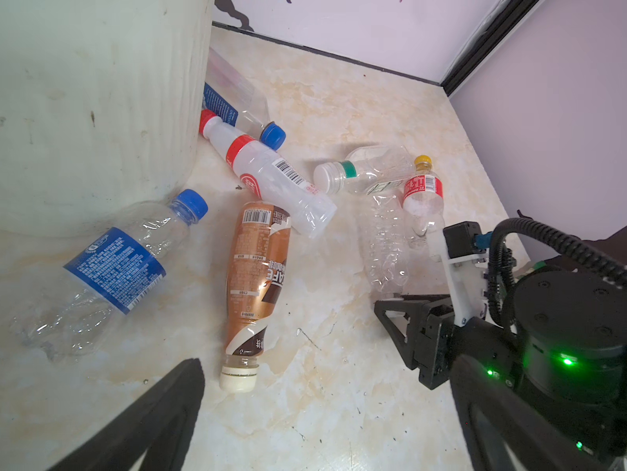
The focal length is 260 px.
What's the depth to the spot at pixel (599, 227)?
481 millimetres

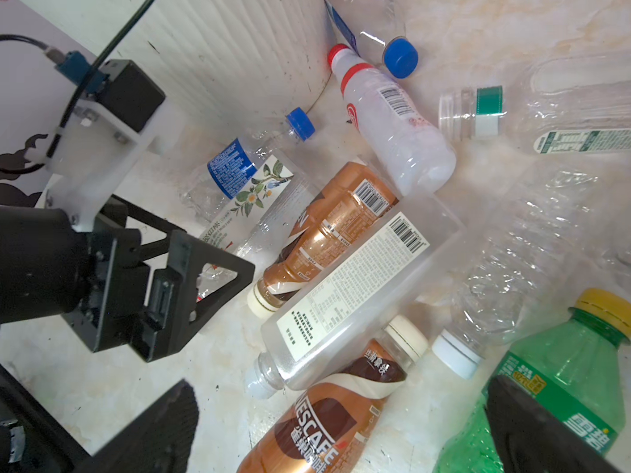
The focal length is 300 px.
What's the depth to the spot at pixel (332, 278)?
229 millimetres

